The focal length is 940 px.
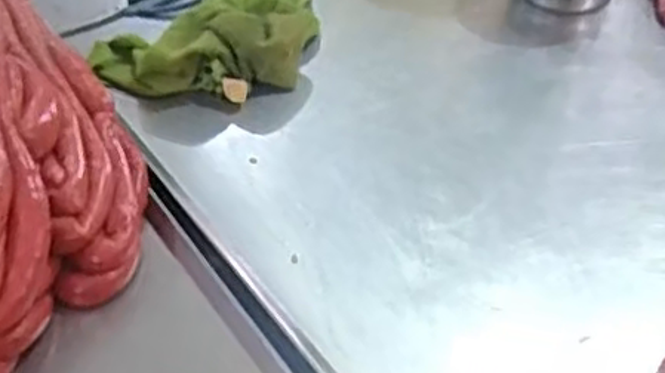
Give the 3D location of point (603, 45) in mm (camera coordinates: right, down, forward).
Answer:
(284, -147, 1028)

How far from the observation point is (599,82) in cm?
97.7

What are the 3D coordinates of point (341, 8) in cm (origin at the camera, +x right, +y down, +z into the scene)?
(0.8, -19.8, 107.0)

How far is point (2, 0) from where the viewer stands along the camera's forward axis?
0.929m

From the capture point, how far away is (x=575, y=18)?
1062 millimetres

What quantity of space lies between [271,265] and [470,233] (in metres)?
0.171

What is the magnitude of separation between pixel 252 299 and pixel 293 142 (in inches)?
8.04

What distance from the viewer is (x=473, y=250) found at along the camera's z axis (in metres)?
0.788

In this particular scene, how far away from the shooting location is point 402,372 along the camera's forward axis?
27.56 inches

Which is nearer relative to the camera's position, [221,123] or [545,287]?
[545,287]

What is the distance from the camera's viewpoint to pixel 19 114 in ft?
2.483

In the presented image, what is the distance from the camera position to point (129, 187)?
31.09 inches

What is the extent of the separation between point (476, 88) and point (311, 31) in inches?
7.23

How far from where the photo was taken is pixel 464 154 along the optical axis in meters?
0.884

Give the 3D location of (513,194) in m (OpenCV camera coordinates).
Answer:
(0.158, 0.008, 0.842)

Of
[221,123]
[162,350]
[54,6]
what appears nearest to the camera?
[162,350]

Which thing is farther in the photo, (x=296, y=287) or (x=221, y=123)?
(x=221, y=123)

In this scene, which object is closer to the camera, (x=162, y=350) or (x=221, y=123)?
(x=162, y=350)

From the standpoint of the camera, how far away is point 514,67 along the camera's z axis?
99.2cm

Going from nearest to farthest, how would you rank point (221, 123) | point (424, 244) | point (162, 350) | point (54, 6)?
1. point (162, 350)
2. point (424, 244)
3. point (221, 123)
4. point (54, 6)

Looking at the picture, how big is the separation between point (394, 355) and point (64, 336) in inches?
10.42

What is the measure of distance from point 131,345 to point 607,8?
2.143 ft

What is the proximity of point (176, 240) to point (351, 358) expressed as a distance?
192 millimetres
